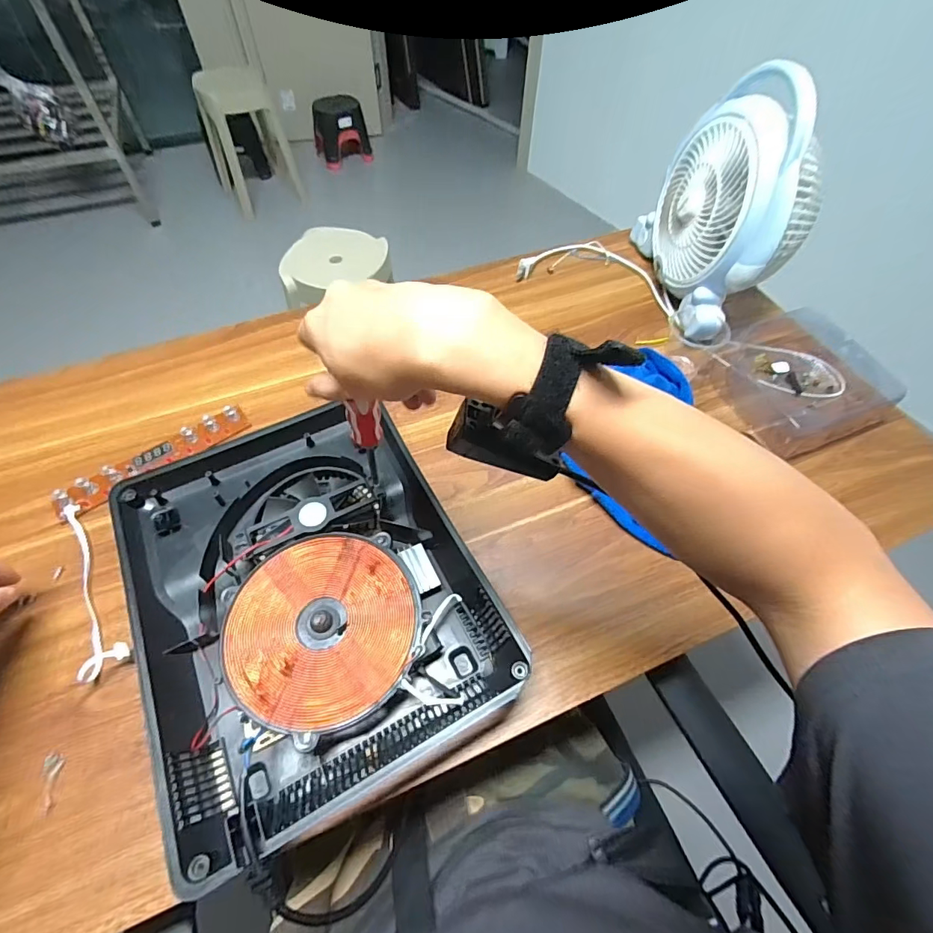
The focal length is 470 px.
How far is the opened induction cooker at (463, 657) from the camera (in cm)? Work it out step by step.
Edge pixels: (164, 851), (531, 653)
Physical size ≈ 37.6 cm
Size in pixels = √((531 − 164)² + (851 − 653)²) = 417 px
Depth = focal length × physical size / size in pixels = 470 × 37.6 / 417 = 42.4 cm
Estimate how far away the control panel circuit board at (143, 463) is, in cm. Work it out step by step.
Edge pixels: (55, 510), (244, 415)
Physical size ≈ 23.8 cm
Size in pixels = √((244 − 55)² + (510 − 415)²) = 212 px
Depth = focal length × physical size / size in pixels = 470 × 23.8 / 212 = 52.8 cm
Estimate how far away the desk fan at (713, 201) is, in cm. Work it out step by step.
Edge pixels: (818, 97), (658, 281)
Physical size ≈ 32.0 cm
Size in pixels = √((818 − 658)² + (281 − 97)²) = 244 px
Depth = focal length × physical size / size in pixels = 470 × 32.0 / 244 = 61.6 cm
